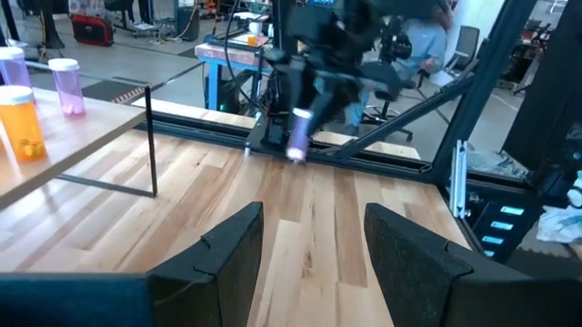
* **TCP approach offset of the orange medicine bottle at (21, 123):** 152 millimetres.
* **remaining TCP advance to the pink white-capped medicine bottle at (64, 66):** 250 millimetres.
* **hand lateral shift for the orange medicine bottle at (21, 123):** Left: 246 millimetres.
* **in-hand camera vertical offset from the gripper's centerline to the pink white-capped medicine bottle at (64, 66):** Up: 49 millimetres.
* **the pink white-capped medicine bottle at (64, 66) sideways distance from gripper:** Left: 269 millimetres.
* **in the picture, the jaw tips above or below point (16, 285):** Above.
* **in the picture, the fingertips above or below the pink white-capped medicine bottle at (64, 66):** Below.
